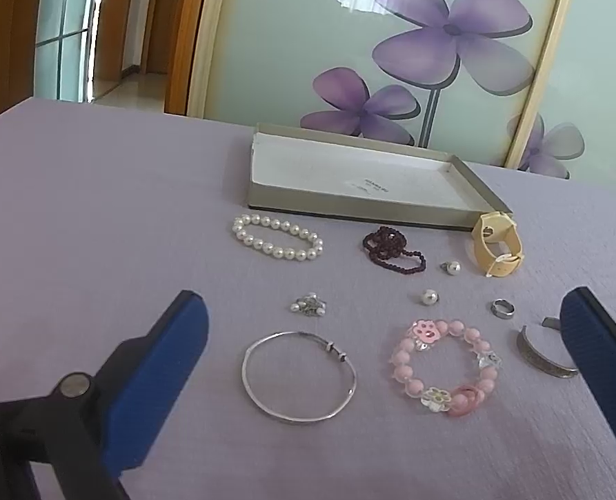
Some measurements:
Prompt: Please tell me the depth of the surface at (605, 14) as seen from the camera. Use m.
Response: Around 0.828 m

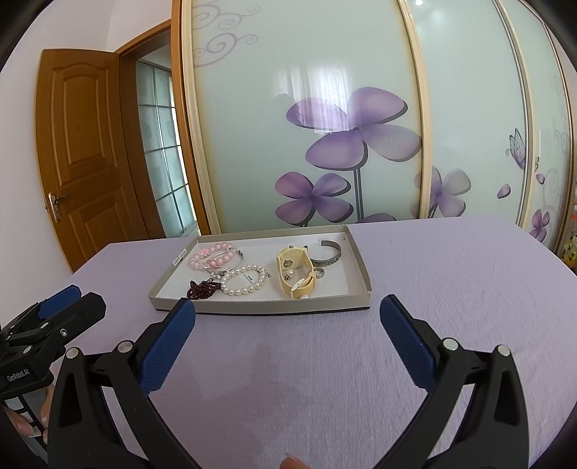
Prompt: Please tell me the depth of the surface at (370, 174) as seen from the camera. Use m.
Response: Around 0.732 m

